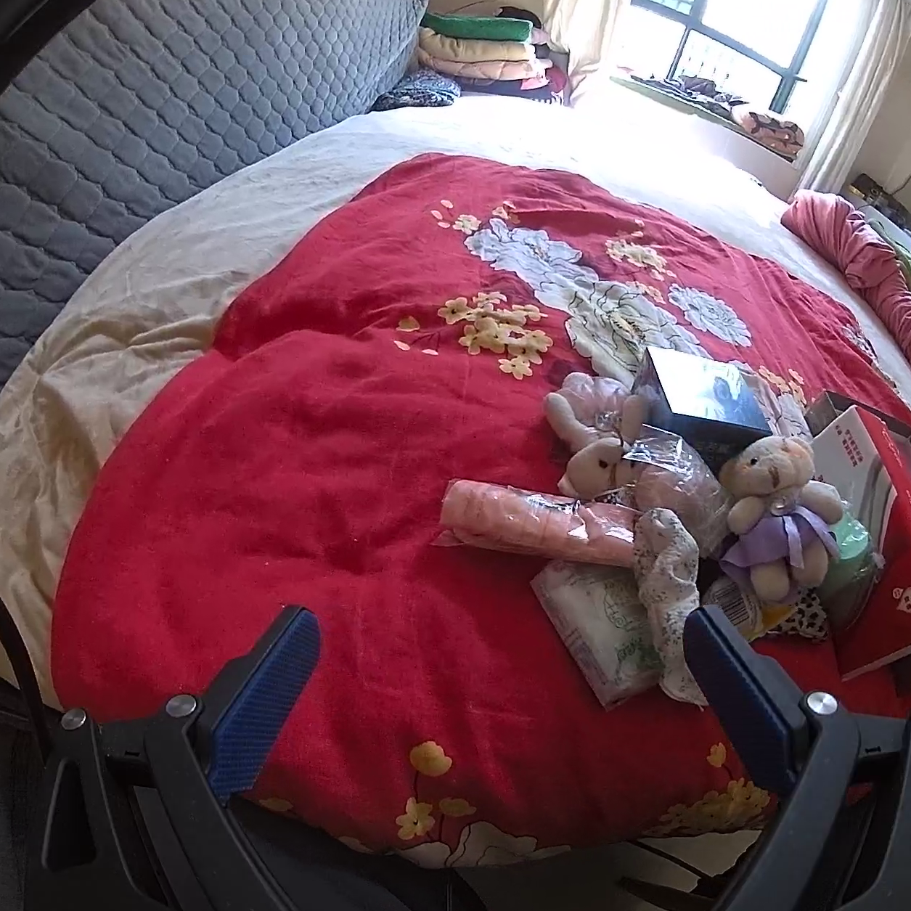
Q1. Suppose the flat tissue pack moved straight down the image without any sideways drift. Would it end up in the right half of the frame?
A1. Yes

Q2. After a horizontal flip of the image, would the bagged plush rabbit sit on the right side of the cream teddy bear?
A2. Yes

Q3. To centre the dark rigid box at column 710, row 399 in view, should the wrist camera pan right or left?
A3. Right

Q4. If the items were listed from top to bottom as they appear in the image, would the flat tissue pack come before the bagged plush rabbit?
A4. No

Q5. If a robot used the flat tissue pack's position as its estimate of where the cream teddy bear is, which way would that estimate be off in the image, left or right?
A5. Left

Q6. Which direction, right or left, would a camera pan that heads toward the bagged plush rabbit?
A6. Right

